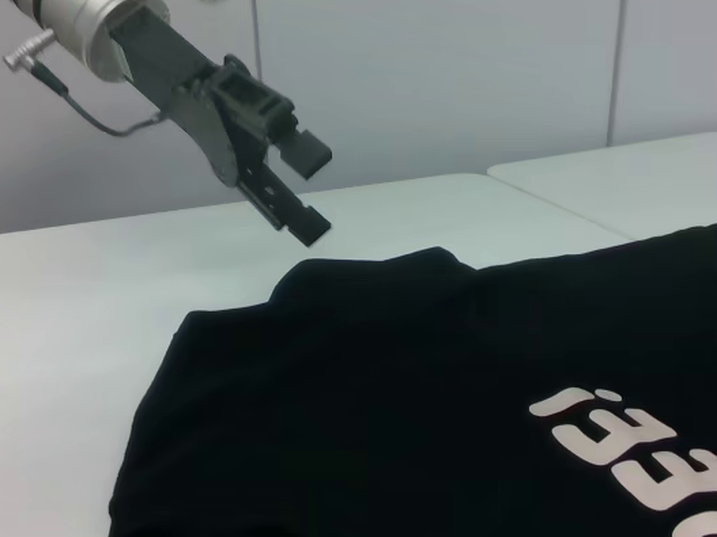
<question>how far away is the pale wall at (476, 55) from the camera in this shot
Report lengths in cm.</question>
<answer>85.9 cm</answer>
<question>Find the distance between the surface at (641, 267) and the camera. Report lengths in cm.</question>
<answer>58.3 cm</answer>
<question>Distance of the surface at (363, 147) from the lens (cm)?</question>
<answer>86.5 cm</answer>
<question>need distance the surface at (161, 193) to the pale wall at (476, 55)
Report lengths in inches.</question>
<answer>13.9 in</answer>
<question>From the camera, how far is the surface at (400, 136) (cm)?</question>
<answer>87.1 cm</answer>
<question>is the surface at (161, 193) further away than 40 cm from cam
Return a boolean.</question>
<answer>true</answer>
